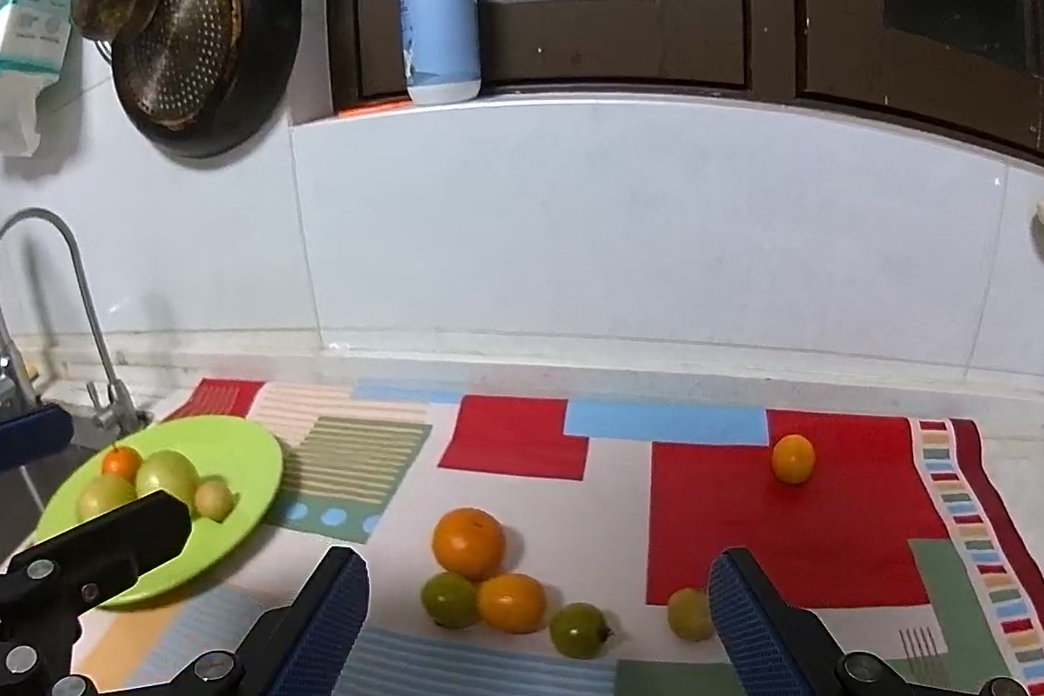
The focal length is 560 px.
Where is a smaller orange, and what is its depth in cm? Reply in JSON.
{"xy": [513, 603], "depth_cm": 25.7}
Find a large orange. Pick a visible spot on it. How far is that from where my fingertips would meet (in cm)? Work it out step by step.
Where the fingertips would meet: pixel (542, 553), depth: about 12.9 cm
Large orange: pixel (471, 542), depth: about 28.6 cm
Ahead = object depth - fingertip depth = 28.6 - 12.9 = 15.7 cm
Right of the fingertips: about -3.7 cm
Down from the fingertips: about 3.9 cm
Distance = sqrt(ahead^2 + right^2 + down^2) = sqrt(15.7^2 + (-3.7)^2 + 3.9^2) = 16.6 cm
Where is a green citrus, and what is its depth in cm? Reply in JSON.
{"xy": [447, 599], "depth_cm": 26.2}
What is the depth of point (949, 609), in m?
0.244
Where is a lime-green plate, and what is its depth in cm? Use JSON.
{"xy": [251, 491], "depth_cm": 34.6}
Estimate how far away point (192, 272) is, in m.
0.474
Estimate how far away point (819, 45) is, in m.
0.341
